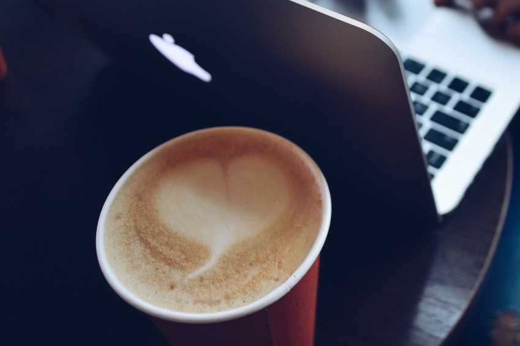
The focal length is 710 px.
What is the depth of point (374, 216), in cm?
36.5
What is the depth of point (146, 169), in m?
0.320
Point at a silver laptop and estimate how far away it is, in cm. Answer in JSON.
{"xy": [431, 58], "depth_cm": 46.6}
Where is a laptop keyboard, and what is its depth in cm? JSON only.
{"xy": [442, 108], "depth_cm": 42.4}
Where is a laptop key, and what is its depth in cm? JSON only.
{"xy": [449, 121], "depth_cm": 41.6}
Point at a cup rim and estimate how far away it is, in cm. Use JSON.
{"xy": [226, 313], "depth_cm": 27.8}
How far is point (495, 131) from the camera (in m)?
0.412
